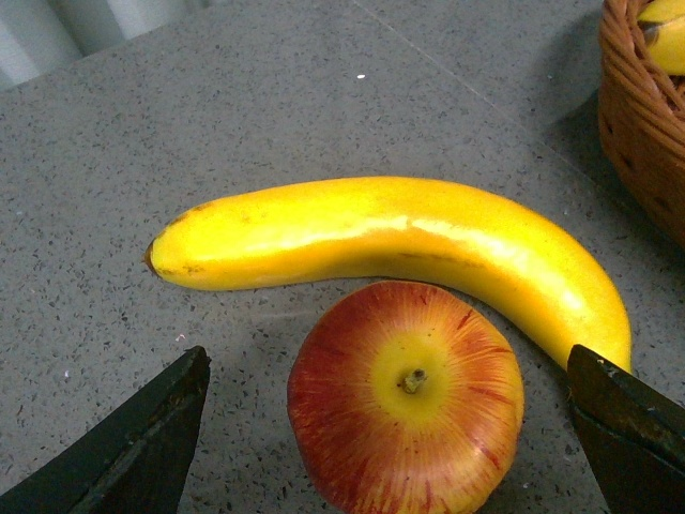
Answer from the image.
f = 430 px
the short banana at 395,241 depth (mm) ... 163
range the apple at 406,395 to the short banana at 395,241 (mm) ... 70
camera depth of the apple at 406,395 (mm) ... 107
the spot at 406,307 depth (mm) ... 116
